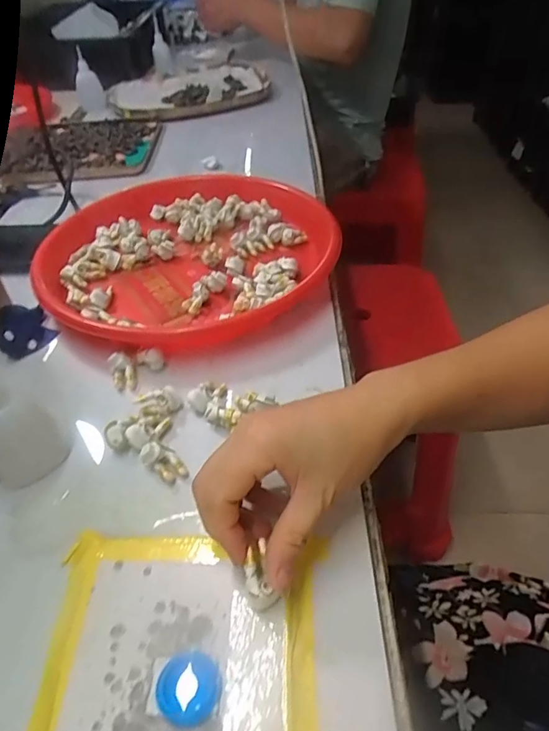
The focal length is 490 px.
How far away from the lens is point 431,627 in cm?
41.2

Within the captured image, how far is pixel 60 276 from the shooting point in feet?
1.585

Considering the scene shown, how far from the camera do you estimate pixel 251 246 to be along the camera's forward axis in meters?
0.510

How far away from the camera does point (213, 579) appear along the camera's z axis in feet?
0.892

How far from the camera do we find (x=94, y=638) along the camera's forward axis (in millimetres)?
255

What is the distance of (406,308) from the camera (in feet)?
2.789

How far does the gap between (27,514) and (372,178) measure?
1.267m

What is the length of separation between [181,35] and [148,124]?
2.377ft

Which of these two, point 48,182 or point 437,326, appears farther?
point 437,326

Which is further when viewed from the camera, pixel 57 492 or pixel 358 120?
pixel 358 120

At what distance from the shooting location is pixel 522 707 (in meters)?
0.355

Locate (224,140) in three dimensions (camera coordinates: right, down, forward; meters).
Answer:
(-0.097, -0.437, 0.952)

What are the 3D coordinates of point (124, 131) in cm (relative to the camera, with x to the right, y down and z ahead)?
(-25.1, -39.2, 82.0)

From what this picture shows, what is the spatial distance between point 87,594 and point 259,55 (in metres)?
1.309

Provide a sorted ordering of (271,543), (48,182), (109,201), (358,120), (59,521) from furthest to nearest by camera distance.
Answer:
(358,120) > (48,182) > (109,201) > (59,521) > (271,543)

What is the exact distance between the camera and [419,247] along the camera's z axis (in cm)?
144.5

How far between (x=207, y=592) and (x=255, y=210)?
42.8 cm

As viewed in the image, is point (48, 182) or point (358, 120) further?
point (358, 120)

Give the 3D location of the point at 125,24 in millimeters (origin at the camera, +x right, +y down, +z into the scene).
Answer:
(-417, -958, 1377)

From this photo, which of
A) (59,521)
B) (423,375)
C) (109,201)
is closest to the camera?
(423,375)

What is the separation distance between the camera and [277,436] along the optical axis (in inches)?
9.77

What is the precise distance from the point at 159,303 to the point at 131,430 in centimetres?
16.5

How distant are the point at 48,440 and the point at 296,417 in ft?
0.606
